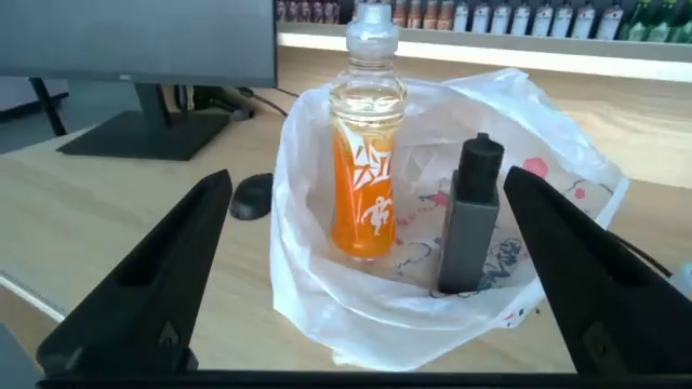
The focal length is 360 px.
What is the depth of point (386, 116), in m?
0.27
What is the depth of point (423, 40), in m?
0.45
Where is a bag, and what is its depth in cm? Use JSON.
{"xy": [366, 308], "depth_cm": 28.9}
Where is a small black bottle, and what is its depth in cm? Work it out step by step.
Location: (474, 201)
Opposite edges: (446, 209), (495, 218)
Apparent size = √((495 - 446)² + (218 - 209)²) = 50 px
Actual size ≈ 3.7 cm
Distance from the camera = focal length · actual size / apparent size = 360 · 3.7 / 50 = 26.6 cm
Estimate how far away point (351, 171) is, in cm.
29.7
